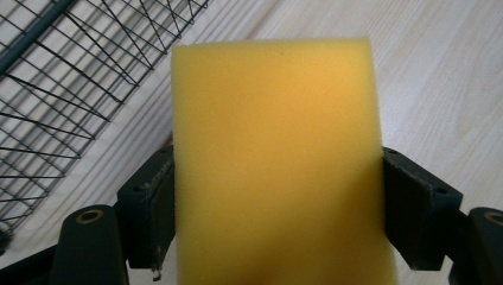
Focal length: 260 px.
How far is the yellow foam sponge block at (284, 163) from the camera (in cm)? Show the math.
Actual span ~ 6.5 cm
Edge pixels: (175, 167), (380, 161)
Apparent span = sqrt((380 - 175)**2 + (167 - 161)**2) = 205 px
Distance from the camera = focal length * actual span / apparent span = 260 * 6.5 / 205 = 8.2 cm
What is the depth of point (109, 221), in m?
0.060
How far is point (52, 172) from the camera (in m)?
0.147
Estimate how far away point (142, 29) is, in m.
0.160
